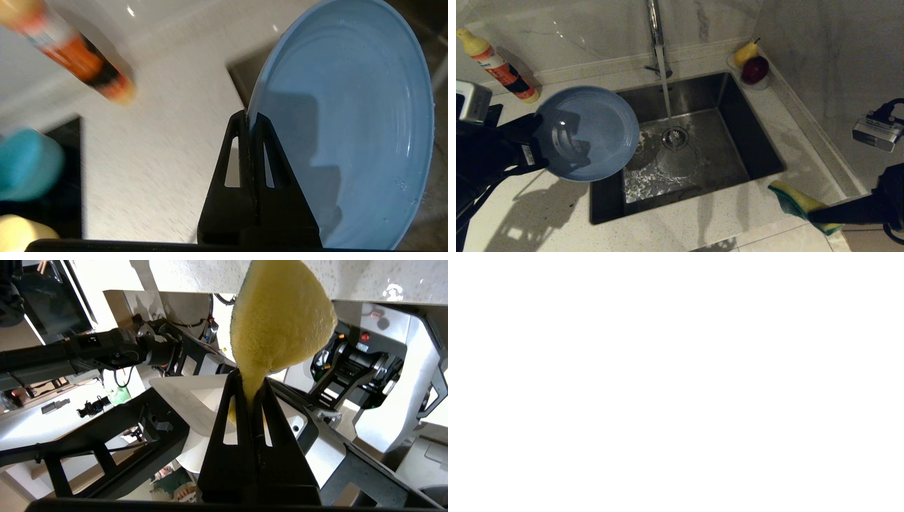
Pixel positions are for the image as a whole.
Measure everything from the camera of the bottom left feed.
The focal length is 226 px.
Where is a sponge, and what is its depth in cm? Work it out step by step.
Location: (280, 315)
Edges: (231, 348), (317, 279)
Apparent size = sqrt((317 - 231)**2 + (348 - 279)**2) = 110 px
Actual size ~ 5.3 cm
Depth = focal length * actual size / apparent size = 226 * 5.3 / 110 = 10.9 cm
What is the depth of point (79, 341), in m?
0.490
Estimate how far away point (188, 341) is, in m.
0.599
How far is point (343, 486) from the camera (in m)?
0.373
